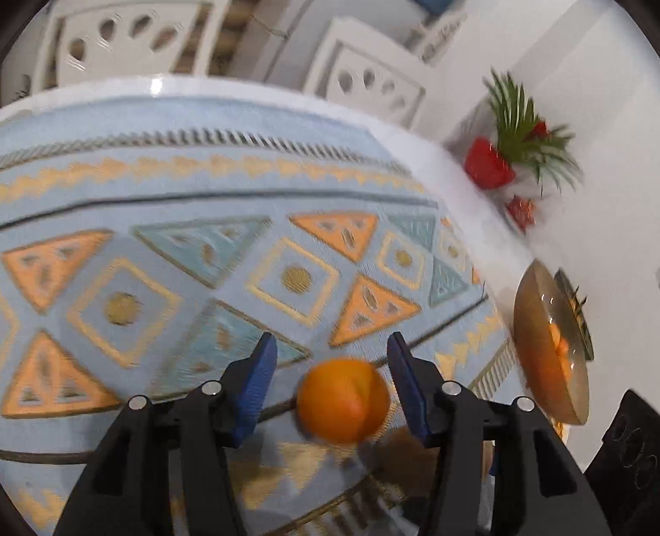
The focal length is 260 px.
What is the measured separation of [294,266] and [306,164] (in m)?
0.105

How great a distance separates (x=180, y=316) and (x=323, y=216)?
4.77 inches

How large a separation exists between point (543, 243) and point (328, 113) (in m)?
0.718

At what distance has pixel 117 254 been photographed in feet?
0.336

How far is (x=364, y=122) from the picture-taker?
16.15 inches

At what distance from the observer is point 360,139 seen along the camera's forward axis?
337 mm

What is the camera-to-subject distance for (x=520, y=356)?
9.76 inches

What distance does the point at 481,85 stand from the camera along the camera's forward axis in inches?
19.69

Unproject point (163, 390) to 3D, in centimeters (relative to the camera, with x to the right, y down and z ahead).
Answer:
(-7.3, 5.3, 8.9)

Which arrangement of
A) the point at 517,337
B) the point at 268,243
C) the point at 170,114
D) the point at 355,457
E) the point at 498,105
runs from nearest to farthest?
the point at 355,457 → the point at 268,243 → the point at 170,114 → the point at 517,337 → the point at 498,105

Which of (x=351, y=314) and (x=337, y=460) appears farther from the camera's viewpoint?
(x=351, y=314)

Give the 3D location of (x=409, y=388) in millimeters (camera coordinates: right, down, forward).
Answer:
(28, 43, 83)

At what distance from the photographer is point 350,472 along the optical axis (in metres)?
0.107

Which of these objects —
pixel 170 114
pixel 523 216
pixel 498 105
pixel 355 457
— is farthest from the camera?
pixel 523 216

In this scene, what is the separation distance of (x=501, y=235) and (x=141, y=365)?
2.125 feet

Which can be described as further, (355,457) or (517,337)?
(517,337)

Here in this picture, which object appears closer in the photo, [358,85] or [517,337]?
[517,337]

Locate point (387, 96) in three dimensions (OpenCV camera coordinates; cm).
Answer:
(14.0, -42.5, 53.7)

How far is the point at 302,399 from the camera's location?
10.8cm

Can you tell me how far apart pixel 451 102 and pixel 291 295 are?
759mm

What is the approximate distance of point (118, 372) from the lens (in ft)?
0.262

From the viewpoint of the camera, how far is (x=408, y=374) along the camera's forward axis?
3.44 inches

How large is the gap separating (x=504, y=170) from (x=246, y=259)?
0.691 metres
